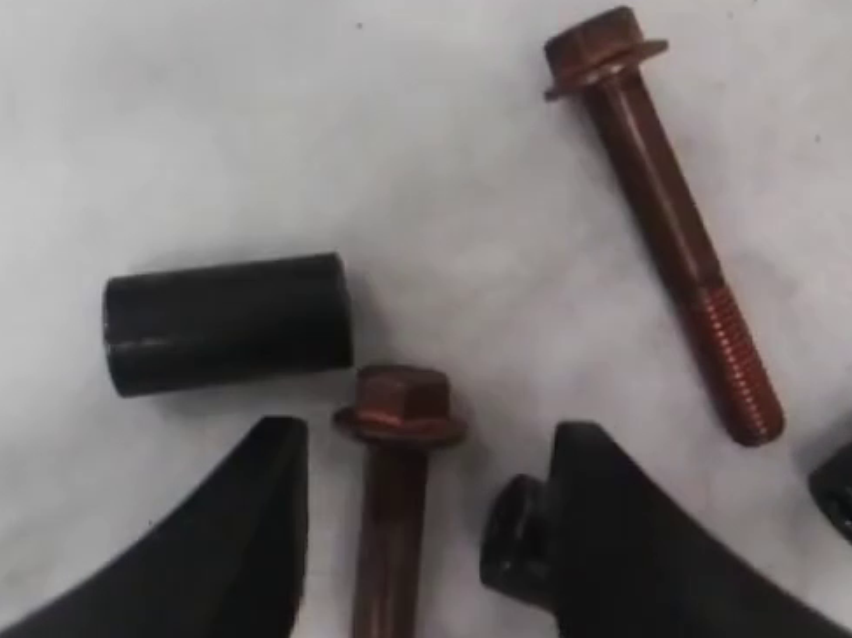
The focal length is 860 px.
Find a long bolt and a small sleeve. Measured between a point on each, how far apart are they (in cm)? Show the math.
Long bolt: at (663, 221), depth ≈ 14.0 cm
Small sleeve: at (515, 542), depth ≈ 13.3 cm
Difference in the image plane ≈ 5.6 cm
Depth difference = 14.0 - 13.3 = 0.7 cm
Straight-line distance = √(difference in the image plane² + depth difference²) = √(5.6² + 0.7²) = 5.6 cm
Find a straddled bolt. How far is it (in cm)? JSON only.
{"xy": [391, 533], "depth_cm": 13.3}
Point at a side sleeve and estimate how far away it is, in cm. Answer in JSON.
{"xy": [224, 324], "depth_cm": 12.5}
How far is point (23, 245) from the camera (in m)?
0.136
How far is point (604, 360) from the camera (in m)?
0.147
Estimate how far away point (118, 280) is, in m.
0.127
